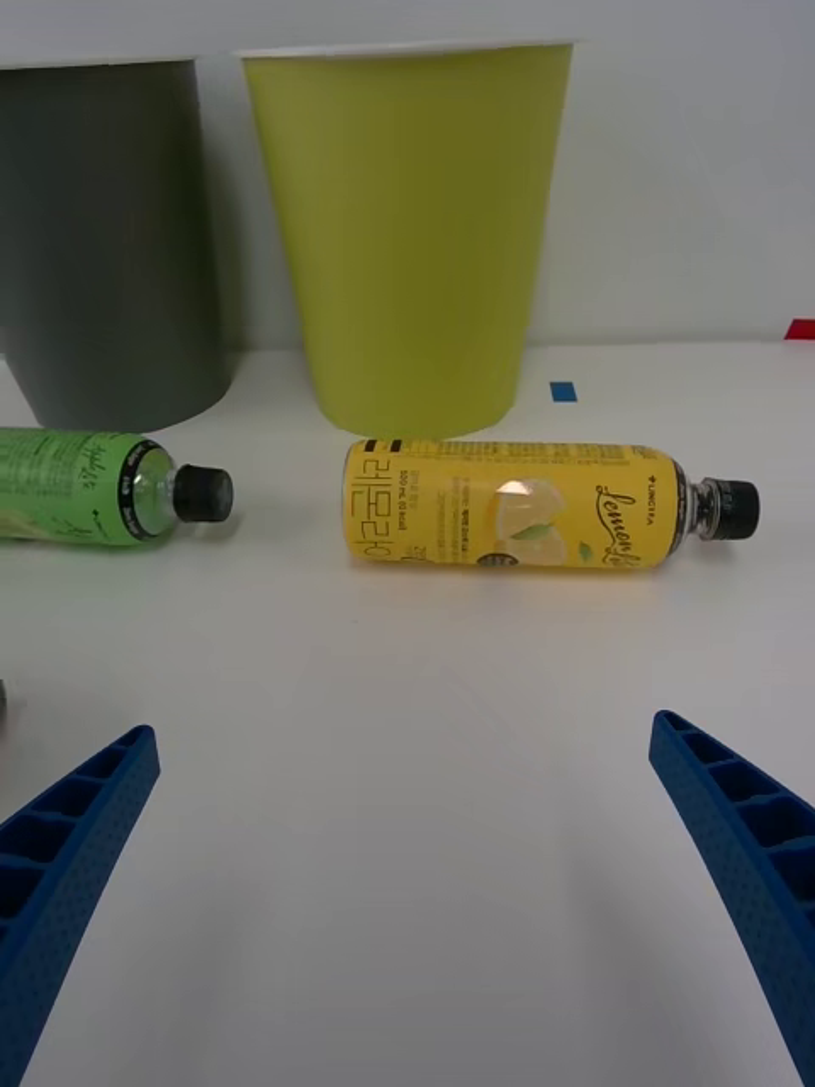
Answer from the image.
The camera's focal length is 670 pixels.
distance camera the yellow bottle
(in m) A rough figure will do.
0.32 metres, roughly.
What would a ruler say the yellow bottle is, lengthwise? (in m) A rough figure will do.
It's 0.21 metres long.
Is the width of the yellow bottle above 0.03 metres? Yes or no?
Yes
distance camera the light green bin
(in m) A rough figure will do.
Estimated at 0.38 metres.
